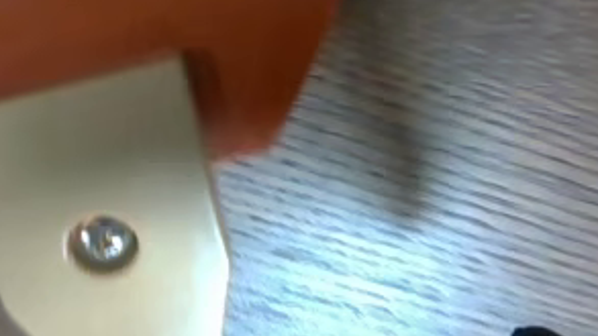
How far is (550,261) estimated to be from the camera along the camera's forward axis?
5.08 inches

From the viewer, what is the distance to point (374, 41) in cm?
10.3

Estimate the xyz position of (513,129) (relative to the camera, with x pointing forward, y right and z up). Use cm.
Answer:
(11.5, 3.4, 0.7)

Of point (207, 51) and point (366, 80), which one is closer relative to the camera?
point (207, 51)

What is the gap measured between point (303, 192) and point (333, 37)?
2.6 centimetres

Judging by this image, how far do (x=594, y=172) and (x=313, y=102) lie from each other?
0.05 metres

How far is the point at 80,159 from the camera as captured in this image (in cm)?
8.4

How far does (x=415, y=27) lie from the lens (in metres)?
0.10

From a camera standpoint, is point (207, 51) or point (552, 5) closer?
point (207, 51)

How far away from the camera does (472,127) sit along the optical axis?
0.370 feet

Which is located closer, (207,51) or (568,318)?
(207,51)

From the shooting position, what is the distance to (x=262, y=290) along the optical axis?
0.12 m

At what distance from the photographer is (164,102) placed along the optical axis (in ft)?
0.27

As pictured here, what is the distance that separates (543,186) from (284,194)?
44mm

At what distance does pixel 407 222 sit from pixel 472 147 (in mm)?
17

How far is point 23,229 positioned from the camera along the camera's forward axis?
0.09 m

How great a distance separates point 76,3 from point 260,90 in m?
0.03

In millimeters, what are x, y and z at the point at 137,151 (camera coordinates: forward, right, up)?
(85, -21, 2)

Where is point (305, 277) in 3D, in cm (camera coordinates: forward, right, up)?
(12.0, 0.1, -1.9)

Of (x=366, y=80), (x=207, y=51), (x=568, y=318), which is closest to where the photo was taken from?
(x=207, y=51)

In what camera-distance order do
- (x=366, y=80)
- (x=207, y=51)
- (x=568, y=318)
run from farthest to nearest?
(x=568, y=318) > (x=366, y=80) > (x=207, y=51)

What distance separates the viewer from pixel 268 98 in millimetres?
89
